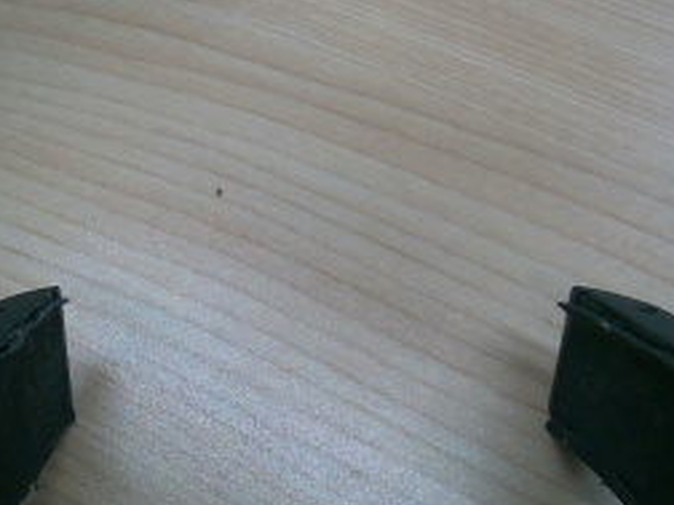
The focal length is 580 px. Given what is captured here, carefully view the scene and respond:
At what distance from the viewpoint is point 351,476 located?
0.10m

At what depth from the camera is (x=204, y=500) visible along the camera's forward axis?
93 mm

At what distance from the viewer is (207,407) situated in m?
0.10

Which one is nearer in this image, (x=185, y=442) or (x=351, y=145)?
(x=185, y=442)

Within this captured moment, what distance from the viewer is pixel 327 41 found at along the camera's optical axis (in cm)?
14.7

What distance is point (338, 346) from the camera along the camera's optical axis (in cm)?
10.9

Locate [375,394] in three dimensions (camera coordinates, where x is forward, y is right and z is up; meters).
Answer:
(0.105, 0.007, -0.026)

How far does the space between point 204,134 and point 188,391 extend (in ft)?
0.19

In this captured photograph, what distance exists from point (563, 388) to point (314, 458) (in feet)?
0.14

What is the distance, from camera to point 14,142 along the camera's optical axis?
122 millimetres

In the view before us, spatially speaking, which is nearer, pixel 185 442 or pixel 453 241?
pixel 185 442

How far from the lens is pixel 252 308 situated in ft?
0.36

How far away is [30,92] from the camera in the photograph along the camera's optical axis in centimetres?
12.9

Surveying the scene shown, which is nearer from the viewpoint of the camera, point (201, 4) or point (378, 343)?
point (378, 343)

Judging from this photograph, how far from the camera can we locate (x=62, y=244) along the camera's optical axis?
111 millimetres

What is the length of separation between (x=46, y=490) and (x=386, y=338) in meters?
0.07

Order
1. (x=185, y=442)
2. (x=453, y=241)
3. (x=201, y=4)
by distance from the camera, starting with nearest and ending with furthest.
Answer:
1. (x=185, y=442)
2. (x=453, y=241)
3. (x=201, y=4)

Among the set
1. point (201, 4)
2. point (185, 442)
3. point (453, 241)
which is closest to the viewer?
point (185, 442)

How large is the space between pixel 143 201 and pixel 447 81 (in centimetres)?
7.7

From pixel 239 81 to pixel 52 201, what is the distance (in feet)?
0.17

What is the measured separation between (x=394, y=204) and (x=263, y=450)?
5.7cm

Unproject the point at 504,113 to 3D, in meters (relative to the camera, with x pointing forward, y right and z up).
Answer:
(0.141, 0.038, 0.032)

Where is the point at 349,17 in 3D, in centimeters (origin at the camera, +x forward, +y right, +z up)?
(15.1, 0.2, 6.0)
